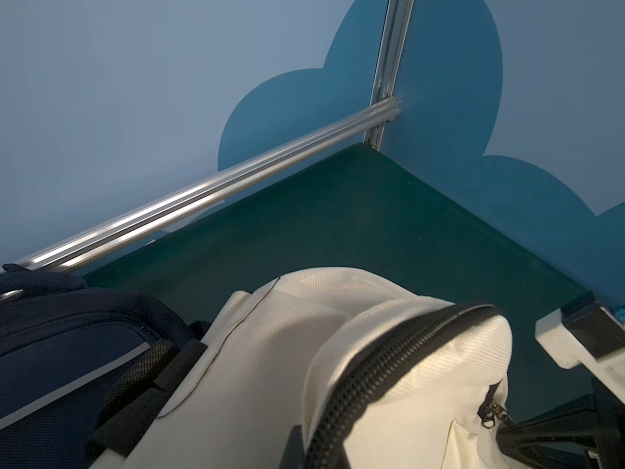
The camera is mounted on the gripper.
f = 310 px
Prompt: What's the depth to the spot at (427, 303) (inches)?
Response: 4.7 in

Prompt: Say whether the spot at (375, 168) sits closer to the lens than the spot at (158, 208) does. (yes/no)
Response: no

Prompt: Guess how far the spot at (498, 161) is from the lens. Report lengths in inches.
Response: 22.5 in

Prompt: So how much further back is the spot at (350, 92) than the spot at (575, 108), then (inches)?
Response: 7.6 in

